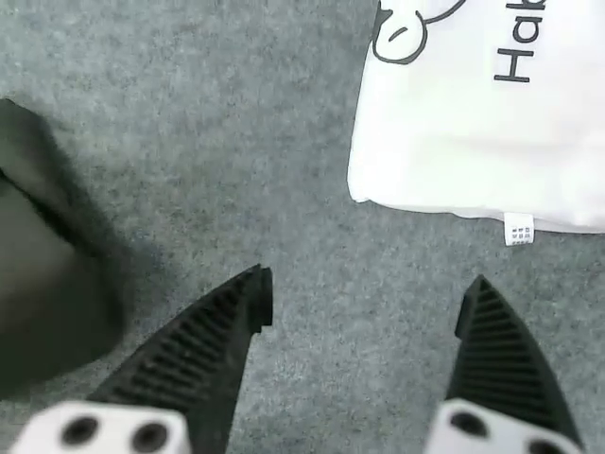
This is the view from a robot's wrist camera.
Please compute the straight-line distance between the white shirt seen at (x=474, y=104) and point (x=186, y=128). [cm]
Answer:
15.5
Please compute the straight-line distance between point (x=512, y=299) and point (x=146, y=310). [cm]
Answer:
22.3
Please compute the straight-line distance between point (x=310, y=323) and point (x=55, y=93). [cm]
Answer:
19.9
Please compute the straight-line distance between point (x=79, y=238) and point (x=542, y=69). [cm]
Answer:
27.1
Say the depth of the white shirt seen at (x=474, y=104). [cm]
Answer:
22.1
